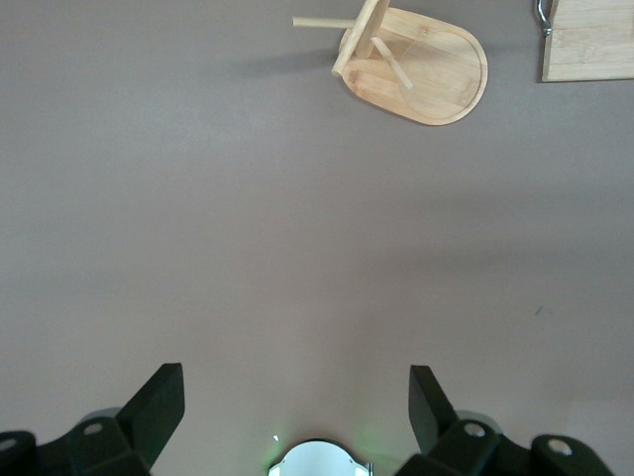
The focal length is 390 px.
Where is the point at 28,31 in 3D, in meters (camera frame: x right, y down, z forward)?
(-0.436, -0.315, 0.571)

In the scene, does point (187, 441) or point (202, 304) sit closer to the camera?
point (202, 304)

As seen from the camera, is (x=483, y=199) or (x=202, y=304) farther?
(x=202, y=304)

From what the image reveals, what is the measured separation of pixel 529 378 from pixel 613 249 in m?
0.26

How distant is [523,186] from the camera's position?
23.32 inches

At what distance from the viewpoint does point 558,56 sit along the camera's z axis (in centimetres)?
53.5

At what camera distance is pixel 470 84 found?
55.4 centimetres

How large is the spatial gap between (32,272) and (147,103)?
36.1cm

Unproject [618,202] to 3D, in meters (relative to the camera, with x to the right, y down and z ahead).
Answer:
(0.464, -0.061, 0.592)

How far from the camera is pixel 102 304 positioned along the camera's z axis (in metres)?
0.67

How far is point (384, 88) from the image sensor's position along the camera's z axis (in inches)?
22.05

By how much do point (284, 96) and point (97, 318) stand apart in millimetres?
503

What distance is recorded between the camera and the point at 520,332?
2.126 ft

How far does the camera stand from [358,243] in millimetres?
625

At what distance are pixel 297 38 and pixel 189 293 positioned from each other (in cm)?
44.1

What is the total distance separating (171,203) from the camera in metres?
0.62

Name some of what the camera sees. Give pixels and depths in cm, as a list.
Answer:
- tree (411,59): 54.9 cm
